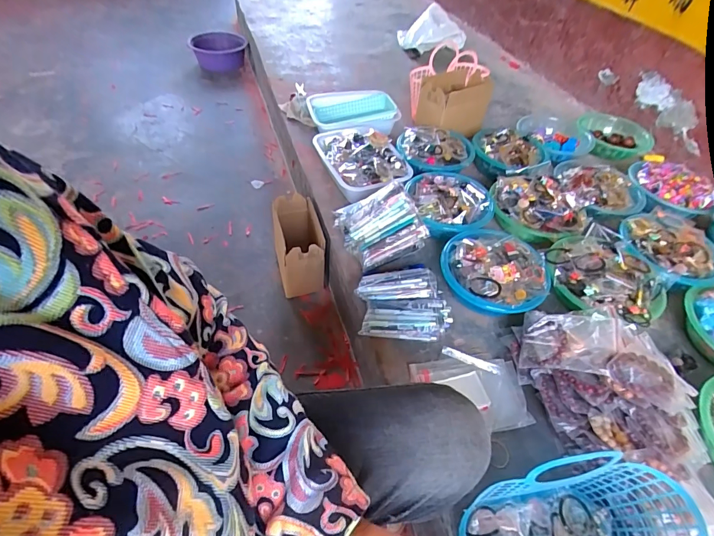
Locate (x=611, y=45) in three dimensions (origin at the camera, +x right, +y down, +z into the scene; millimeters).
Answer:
(894, -782, 1352)

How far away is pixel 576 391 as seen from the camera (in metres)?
0.655

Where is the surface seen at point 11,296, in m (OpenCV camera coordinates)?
(-0.134, 0.011, 0.149)

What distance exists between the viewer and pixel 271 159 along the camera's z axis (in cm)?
152.3

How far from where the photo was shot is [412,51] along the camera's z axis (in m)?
1.653

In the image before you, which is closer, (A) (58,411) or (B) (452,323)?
(A) (58,411)

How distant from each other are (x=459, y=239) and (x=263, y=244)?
602mm

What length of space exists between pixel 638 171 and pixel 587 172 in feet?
0.602

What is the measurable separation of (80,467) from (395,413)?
0.315m

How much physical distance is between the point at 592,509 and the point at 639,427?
0.144m

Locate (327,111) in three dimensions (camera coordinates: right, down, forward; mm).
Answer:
(-100, -534, 1309)

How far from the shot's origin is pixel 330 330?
3.439 ft

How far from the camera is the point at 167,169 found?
139.6 cm

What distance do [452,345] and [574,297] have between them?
272 millimetres

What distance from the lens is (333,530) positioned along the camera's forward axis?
0.265 meters

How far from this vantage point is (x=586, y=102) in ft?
4.933

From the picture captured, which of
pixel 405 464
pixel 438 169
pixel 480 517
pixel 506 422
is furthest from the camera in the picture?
pixel 438 169

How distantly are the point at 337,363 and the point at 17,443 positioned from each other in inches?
32.19

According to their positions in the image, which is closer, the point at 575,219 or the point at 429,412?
the point at 429,412

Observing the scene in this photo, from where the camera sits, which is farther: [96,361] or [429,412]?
[429,412]

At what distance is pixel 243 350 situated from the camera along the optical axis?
338 mm

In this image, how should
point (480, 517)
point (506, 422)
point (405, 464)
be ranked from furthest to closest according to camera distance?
point (506, 422), point (480, 517), point (405, 464)

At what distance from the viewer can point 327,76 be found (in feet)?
5.295
